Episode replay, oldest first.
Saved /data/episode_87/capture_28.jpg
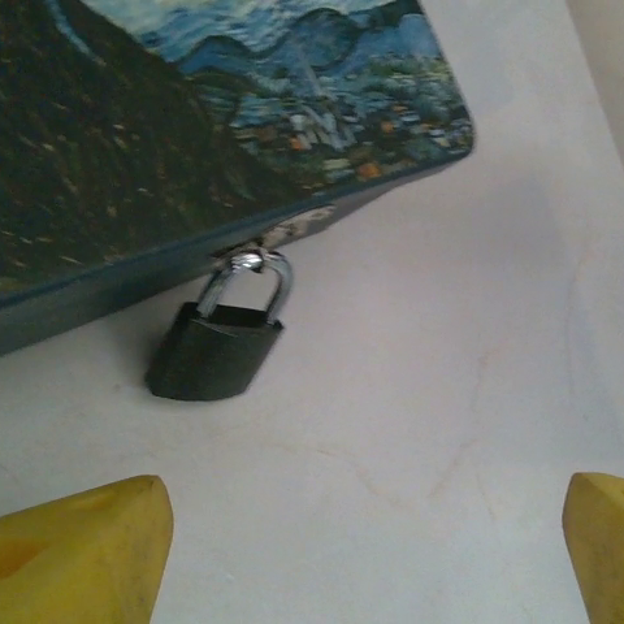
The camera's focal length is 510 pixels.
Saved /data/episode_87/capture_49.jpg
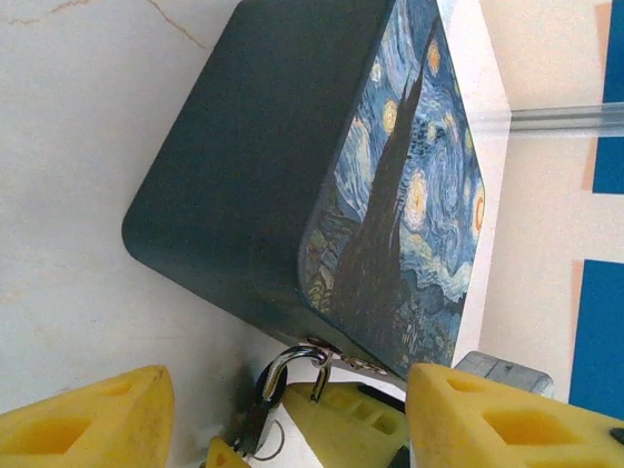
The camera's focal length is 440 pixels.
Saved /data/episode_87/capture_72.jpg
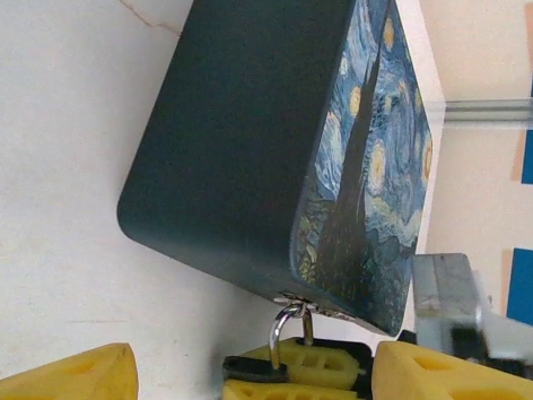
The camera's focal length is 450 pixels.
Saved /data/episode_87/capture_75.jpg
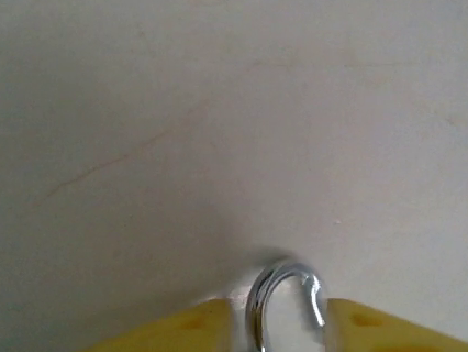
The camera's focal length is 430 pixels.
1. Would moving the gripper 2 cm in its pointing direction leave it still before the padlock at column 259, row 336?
No
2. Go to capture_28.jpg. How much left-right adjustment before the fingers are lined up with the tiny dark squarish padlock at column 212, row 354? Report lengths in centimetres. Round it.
Roughly 4 cm to the left.
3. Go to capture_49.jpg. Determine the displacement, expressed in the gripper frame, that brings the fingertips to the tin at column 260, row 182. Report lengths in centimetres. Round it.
1 cm to the left, 3 cm up and 5 cm forward in the hand's frame.
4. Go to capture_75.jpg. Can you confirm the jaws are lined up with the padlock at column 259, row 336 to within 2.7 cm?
Yes
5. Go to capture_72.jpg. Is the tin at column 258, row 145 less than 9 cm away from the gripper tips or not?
Yes
